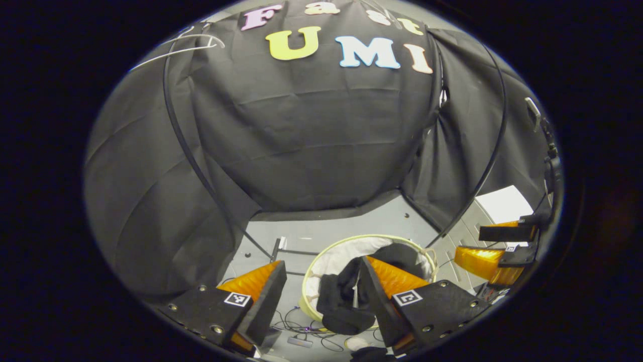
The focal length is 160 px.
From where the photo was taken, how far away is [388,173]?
1.166 m

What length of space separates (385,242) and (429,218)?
81.7 centimetres

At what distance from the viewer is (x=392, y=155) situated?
105.8 cm

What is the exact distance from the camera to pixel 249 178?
3.366ft

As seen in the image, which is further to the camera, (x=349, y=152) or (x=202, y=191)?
(x=349, y=152)

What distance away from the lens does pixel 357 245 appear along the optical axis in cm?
53.0

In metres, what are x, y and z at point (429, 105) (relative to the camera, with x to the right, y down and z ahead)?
(0.774, -0.629, 0.829)

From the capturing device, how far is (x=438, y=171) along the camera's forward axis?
102.4 cm

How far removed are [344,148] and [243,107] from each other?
0.664 meters

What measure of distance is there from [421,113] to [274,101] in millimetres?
958

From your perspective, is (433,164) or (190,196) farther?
(433,164)

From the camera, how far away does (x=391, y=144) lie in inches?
39.31

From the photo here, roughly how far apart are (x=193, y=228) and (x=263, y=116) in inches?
32.28

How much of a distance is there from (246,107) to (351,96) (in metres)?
0.588

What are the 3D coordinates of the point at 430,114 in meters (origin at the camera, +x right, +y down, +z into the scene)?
(0.796, -0.566, 0.872)

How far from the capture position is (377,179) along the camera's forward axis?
1.186 meters

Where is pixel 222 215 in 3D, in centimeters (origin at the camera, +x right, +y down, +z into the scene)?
(-65.2, 24.6, 90.3)

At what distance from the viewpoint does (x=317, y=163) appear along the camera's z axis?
1.017 metres

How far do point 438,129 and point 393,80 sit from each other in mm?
587

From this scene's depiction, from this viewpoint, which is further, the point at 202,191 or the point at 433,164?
the point at 433,164

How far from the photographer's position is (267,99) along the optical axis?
0.726m
